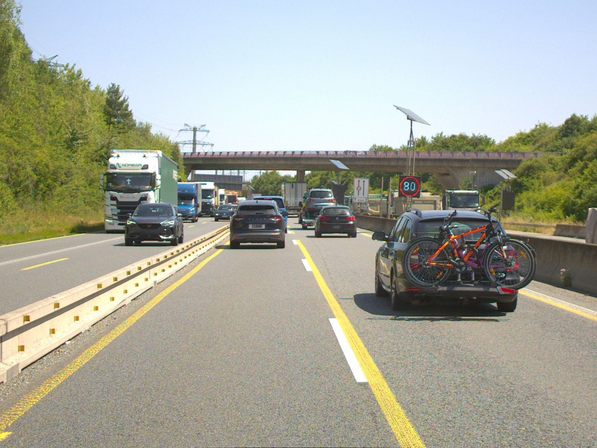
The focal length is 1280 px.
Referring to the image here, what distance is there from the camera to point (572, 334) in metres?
15.1

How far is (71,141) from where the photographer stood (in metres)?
75.7

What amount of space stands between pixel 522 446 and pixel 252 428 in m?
1.81

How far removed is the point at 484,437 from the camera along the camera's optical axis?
330 inches

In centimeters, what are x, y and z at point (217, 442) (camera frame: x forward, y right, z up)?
(804, -51, -137)

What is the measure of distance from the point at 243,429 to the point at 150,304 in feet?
33.3

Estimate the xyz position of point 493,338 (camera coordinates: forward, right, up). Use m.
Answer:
(14.65, 2.24, -1.29)

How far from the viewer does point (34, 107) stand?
70741 mm

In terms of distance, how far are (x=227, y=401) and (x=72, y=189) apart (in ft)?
229

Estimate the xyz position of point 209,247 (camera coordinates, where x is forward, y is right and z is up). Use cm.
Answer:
(3524, -246, -64)

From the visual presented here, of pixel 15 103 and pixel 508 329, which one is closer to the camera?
pixel 508 329

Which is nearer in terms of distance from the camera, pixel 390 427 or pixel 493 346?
pixel 390 427

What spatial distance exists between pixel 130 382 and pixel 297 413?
2.08 meters

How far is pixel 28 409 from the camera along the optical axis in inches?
365

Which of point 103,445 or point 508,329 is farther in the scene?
point 508,329

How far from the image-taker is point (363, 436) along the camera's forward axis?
27.4 feet

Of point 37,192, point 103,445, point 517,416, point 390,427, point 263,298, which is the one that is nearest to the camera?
point 103,445

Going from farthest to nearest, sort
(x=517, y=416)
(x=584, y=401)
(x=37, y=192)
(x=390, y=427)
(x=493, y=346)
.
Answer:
(x=37, y=192)
(x=493, y=346)
(x=584, y=401)
(x=517, y=416)
(x=390, y=427)

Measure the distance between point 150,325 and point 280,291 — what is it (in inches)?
248

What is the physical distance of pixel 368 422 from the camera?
29.6ft

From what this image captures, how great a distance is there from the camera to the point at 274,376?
437 inches

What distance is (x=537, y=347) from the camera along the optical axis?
13525 mm

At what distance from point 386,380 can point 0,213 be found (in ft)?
153
